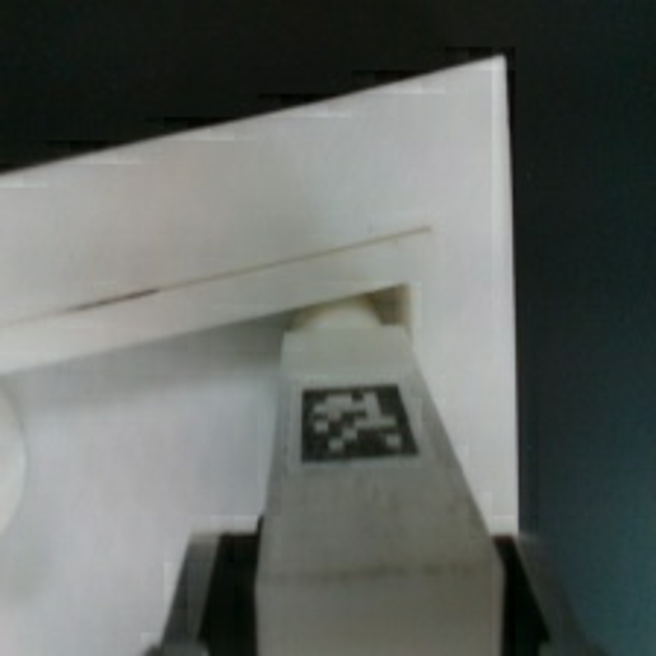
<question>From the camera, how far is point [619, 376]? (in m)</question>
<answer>Maybe 0.154 m.</answer>
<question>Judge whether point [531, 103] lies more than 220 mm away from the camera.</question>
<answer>No.</answer>
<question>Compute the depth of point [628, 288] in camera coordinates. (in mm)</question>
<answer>Somewhere near 150 mm.</answer>
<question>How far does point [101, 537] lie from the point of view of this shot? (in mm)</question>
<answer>It's 150 mm away.</answer>
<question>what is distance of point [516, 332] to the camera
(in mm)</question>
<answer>Around 150 mm.</answer>
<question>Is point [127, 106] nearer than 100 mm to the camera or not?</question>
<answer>No.</answer>
